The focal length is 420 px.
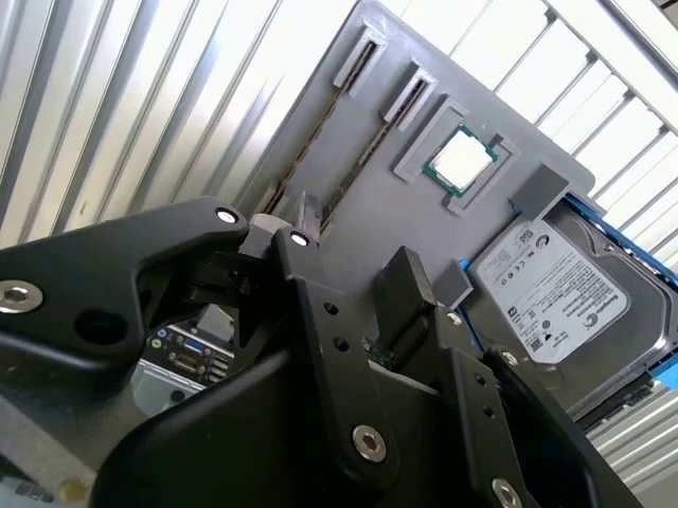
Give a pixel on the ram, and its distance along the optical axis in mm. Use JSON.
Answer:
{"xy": [366, 159], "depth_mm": 271}

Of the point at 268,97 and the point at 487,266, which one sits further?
the point at 487,266

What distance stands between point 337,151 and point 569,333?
0.579 feet

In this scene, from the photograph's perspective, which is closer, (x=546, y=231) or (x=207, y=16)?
(x=207, y=16)

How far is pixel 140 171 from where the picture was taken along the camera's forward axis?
29.0 cm

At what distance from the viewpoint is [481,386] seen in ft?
0.303

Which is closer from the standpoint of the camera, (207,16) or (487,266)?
(207,16)

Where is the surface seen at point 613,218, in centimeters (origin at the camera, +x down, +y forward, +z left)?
(-2.7, 32.1, -21.4)

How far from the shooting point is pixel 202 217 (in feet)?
0.324

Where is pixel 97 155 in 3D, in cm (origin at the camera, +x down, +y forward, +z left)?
(-6.7, 28.3, 16.3)

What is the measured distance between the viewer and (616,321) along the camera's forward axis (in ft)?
0.671

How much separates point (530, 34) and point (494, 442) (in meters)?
0.262

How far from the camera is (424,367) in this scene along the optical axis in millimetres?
106

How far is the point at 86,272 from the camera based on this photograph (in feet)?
0.225

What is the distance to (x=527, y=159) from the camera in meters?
0.286

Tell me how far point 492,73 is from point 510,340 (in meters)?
0.169

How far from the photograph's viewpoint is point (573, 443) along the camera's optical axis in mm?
89

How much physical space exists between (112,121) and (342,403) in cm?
27.7
